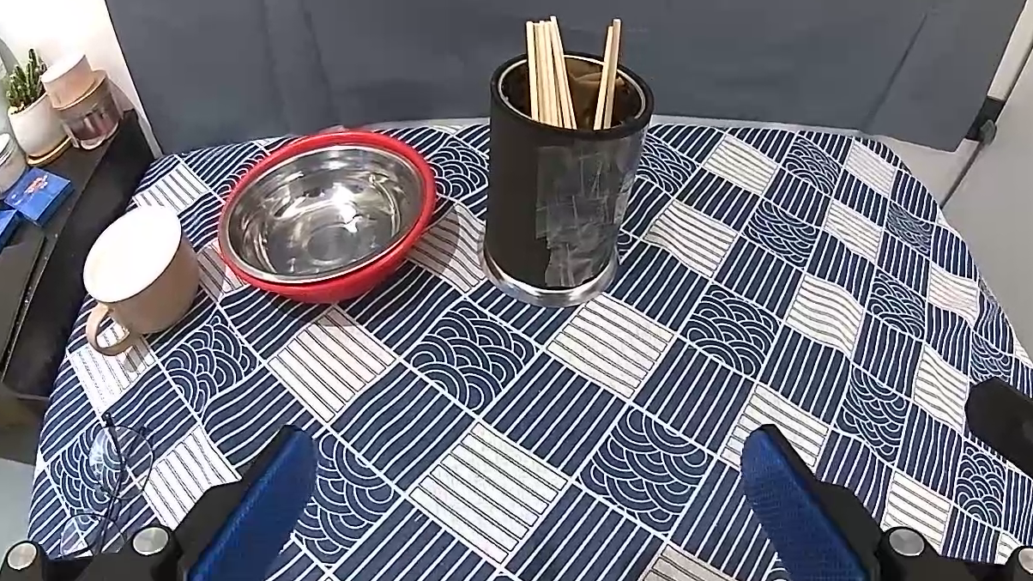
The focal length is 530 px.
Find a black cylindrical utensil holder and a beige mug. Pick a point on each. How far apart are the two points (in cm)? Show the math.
Black cylindrical utensil holder: at (558, 185), depth ≈ 32.4 cm
Beige mug: at (139, 267), depth ≈ 32.7 cm
Offset across the image ≈ 32.2 cm
Depth offset = 32.7 - 32.4 = 0.3 cm
Straight-line distance = √(offset across the image² + depth offset²) = √(32.2² + 0.3²) = 32.2 cm
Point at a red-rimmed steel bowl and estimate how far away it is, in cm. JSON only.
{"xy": [315, 224], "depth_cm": 42.7}
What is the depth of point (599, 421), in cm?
35.5
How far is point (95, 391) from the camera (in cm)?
32.4
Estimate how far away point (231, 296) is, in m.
0.394
